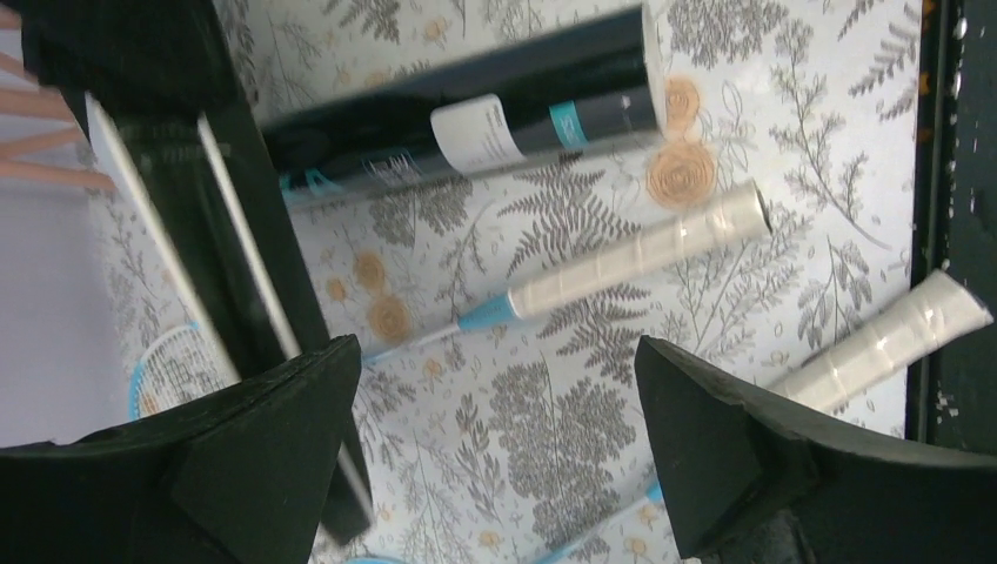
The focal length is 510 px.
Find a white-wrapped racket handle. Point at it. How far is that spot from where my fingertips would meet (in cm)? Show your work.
Where the fingertips would meet: at (493, 351), depth ≈ 14.9 cm
White-wrapped racket handle: at (728, 220), depth ≈ 26.5 cm
Forward = object depth - fingertip depth = 26.5 - 14.9 = 11.6 cm
Right of the fingertips ≈ 12.2 cm
Down from the fingertips ≈ -5.4 cm
Distance = √(forward² + right² + down²) = √(11.6² + 12.2² + (-5.4)²) = 17.7 cm
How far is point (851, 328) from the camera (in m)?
0.28
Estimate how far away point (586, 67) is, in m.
0.25
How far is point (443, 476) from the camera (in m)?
0.41
